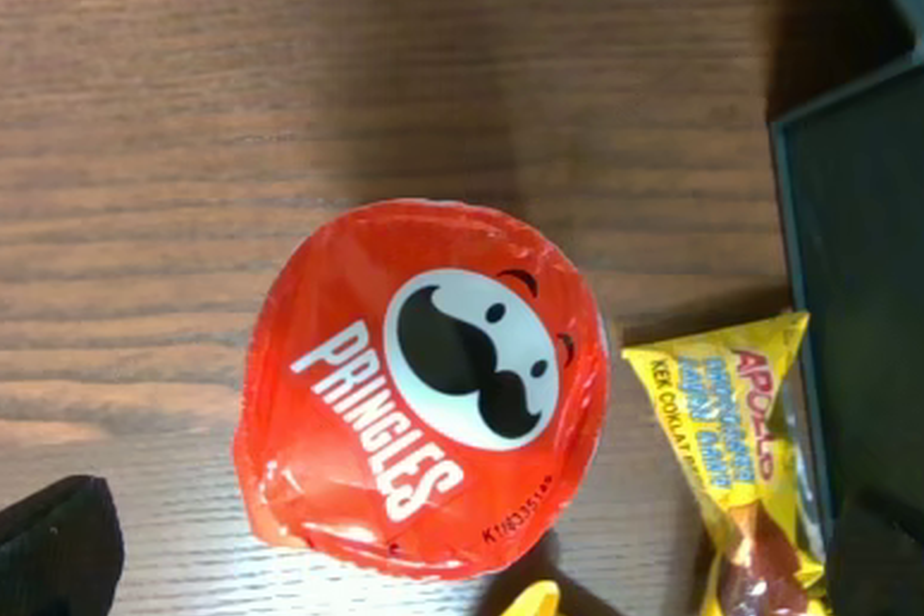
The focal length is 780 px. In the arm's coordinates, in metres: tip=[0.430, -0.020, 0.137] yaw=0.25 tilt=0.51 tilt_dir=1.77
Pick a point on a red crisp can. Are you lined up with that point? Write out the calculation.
Red crisp can: at (423, 409)
Spot straight below the gripper: (456, 448)
Error right in the picture ≈ -0.006 m
Error up in the picture ≈ 0.008 m
Picture right, in the arm's axes = (cos(yaw), sin(yaw)) = (cos(0.25), sin(0.25)) = (0.969, 0.247)
Picture up, in the arm's axes = (-sin(yaw), cos(yaw)) = (-0.247, 0.969)
Move = error right · picture right + error up · picture up = -0.006 · (0.969, 0.247) + 0.008 · (-0.247, 0.969) = (-0.008, 0.006) m
Target = tip + move = (0.430, -0.020) + (-0.008, 0.006) = (0.422, -0.014) m
Distance to move = √((-0.008)² + 0.006²) = 0.010 m
Lined up (within 0.02 m)? 0.010 < 0.02, so yes
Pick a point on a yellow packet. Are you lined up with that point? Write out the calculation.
Yellow packet: at (710, 373)
Spot straight below the gripper: (456, 448)
Error right in the picture ≈ 0.073 m
Error up in the picture ≈ 0.006 m
Picture right, in the arm's axes = (cos(yaw), sin(yaw)) = (cos(0.25), sin(0.25)) = (0.969, 0.247)
Picture up, in the arm's axes = (-sin(yaw), cos(yaw)) = (-0.247, 0.969)
Move = error right · picture right + error up · picture up = 0.073 · (0.969, 0.247) + 0.006 · (-0.247, 0.969) = (0.069, 0.024) m
Target = tip + move = (0.430, -0.020) + (0.069, 0.024) = (0.499, 0.004) m
Distance to move = √(0.069² + 0.024²) = 0.073 m
Lined up (within 0.02 m)? 0.073 ≥ 0.02, so no
